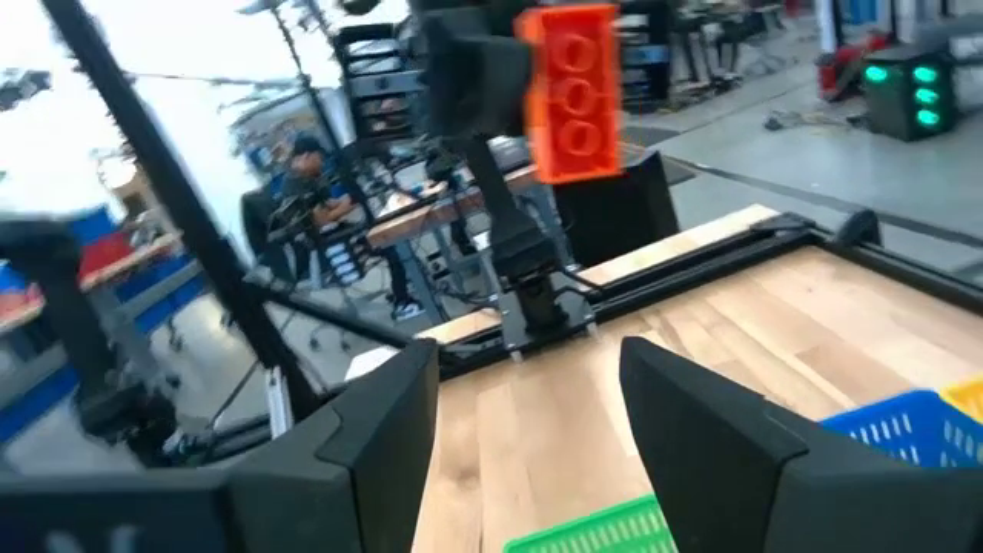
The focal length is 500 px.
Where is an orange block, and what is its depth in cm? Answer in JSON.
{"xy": [569, 31], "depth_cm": 19.2}
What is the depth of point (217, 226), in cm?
61.0
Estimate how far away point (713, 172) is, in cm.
370.3
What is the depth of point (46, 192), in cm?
375.7
